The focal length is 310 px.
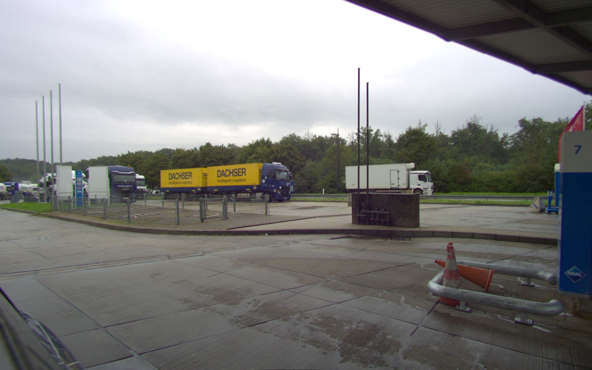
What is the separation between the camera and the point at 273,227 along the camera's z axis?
10.4m

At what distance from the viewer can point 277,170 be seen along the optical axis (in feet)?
101

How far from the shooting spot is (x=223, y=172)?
34493 millimetres

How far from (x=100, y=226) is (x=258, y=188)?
779 inches

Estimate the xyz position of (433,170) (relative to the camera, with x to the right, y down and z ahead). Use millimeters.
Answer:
(18711, -1749, 40648)

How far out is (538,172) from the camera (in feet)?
114

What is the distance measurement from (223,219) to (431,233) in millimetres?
7772

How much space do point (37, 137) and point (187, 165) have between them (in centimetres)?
3160

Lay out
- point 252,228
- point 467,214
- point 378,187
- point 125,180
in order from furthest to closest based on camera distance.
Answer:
point 378,187 → point 125,180 → point 467,214 → point 252,228

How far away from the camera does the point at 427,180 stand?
34.3 m

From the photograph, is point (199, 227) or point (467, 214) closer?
point (199, 227)

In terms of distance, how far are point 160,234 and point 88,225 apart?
535 cm

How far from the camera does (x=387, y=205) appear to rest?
10.0 metres

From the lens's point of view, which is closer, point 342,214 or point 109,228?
point 109,228

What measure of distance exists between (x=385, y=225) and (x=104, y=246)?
8.22m

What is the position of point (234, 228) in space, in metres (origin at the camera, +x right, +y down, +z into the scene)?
(-1.86, 1.41, 10.04)

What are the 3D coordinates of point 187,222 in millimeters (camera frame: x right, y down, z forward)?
(-3930, 1428, 11599)

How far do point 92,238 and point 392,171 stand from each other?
32.2 metres

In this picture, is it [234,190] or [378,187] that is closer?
[234,190]

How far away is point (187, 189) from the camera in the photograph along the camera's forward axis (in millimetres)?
37659

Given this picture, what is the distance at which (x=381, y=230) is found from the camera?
9.31 metres

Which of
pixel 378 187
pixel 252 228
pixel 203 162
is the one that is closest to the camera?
pixel 252 228

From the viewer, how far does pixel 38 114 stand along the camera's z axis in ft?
98.7
